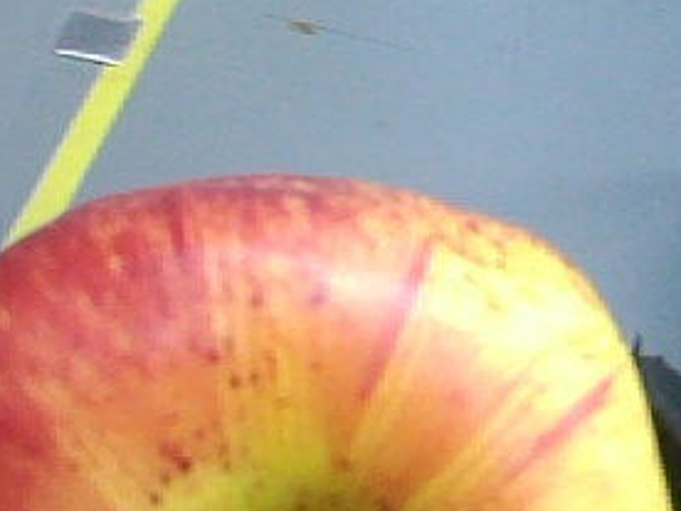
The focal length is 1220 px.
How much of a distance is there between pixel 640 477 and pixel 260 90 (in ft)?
5.81

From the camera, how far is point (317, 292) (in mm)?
94

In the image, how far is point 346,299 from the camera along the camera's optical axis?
94mm

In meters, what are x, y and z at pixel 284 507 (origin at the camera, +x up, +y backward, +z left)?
(-0.019, -0.095, 0.004)

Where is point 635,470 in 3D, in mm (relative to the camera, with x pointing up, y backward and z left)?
(-16, -98, -23)

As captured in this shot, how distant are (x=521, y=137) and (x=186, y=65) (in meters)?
0.53

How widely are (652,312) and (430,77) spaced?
1.656 ft

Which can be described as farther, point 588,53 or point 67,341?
point 588,53

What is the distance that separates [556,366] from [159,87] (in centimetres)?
178.2

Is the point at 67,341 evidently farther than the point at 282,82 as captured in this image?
No

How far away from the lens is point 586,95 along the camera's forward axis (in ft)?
6.14

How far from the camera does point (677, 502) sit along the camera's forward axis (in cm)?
10.2

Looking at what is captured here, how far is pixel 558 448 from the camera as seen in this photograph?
3.76 inches

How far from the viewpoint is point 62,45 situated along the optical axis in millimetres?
1884

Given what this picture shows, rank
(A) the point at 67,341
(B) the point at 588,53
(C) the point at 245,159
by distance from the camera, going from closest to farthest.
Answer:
(A) the point at 67,341 < (C) the point at 245,159 < (B) the point at 588,53

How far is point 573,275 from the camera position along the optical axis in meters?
0.11

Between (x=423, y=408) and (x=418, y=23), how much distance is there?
6.249 ft

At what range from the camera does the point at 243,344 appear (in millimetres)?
92

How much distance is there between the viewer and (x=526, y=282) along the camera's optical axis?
3.97 inches

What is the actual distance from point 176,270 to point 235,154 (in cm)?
167.1

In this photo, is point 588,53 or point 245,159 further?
point 588,53

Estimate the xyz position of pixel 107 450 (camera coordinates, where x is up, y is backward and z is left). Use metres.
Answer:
(-0.014, -0.091, 0.017)

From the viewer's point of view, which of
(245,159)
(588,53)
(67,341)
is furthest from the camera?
(588,53)
